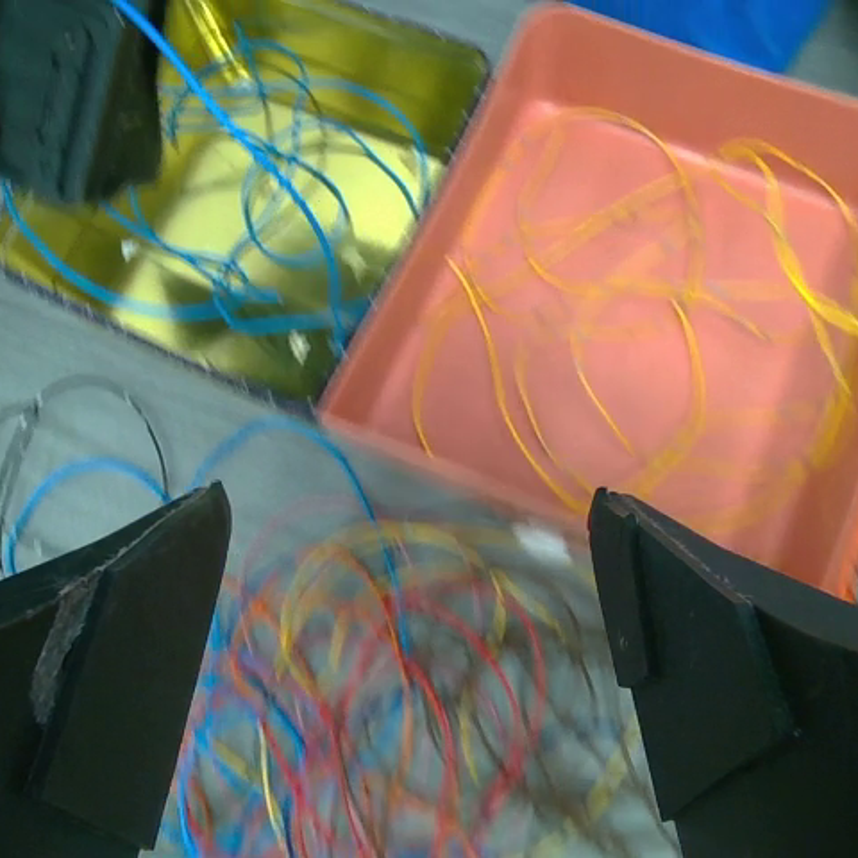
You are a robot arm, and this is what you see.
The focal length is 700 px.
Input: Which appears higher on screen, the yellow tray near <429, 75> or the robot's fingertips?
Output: The yellow tray near <429, 75>
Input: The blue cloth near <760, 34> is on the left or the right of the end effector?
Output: Right
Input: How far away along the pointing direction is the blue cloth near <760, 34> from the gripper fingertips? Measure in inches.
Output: 10.2 inches
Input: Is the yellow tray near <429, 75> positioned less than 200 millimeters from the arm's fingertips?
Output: Nope
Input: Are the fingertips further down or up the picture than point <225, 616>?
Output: Up
